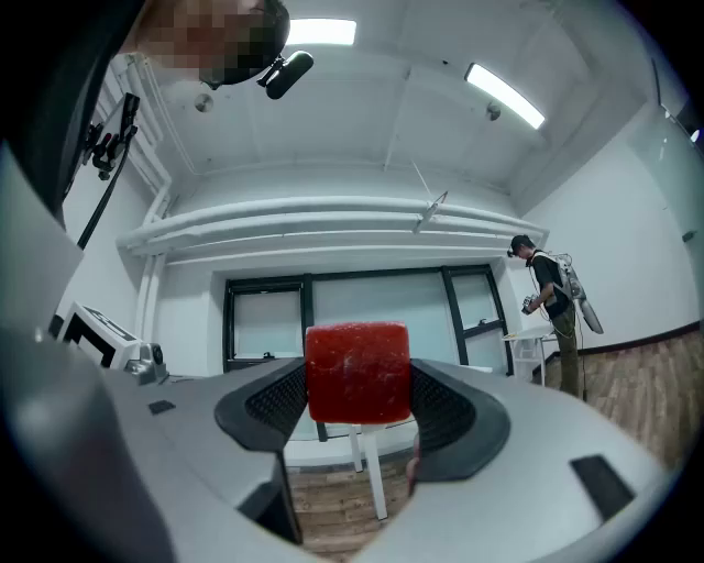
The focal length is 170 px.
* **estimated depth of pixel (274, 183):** 1.68 m
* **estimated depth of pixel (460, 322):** 1.76 m
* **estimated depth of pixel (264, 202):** 1.01 m
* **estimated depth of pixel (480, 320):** 1.91 m
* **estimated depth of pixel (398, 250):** 1.65 m
